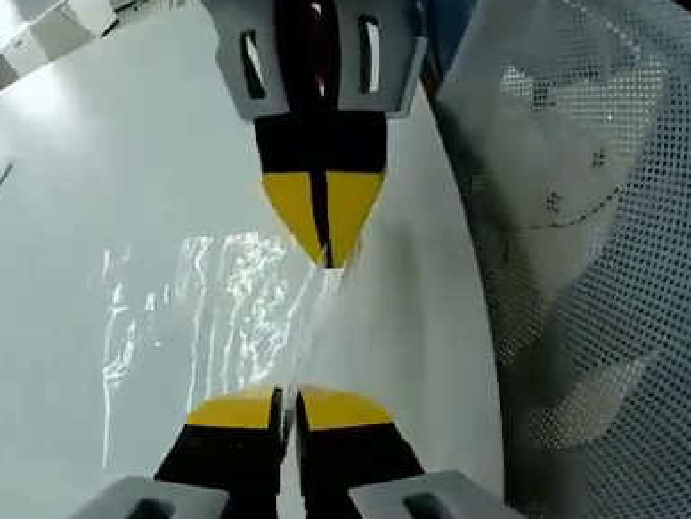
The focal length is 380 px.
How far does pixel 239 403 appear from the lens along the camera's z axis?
0.097 meters

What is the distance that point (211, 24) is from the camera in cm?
49.9

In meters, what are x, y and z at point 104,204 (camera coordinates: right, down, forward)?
(-0.223, -0.047, 0.299)

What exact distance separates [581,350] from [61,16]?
4.211 meters

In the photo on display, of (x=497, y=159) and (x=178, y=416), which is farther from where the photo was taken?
(x=497, y=159)

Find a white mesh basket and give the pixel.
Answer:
[647, 264]

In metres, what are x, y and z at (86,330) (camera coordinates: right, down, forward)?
(-0.186, 0.058, 0.228)

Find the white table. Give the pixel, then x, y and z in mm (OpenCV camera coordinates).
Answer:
(24, 371), at (-248, 101, 212)

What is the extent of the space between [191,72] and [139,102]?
0.255 feet

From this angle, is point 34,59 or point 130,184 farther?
point 34,59

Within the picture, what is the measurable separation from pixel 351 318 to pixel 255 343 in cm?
5.6

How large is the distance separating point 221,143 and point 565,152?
27.3 cm

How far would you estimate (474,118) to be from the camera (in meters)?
0.252

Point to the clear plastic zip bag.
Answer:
[219,318]

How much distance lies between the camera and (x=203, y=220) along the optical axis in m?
0.267

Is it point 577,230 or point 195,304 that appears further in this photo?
point 195,304

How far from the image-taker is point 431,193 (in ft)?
0.810

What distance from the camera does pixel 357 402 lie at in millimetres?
102

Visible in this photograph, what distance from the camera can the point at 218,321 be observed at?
22.1 centimetres

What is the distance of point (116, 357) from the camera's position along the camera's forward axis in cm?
21.4
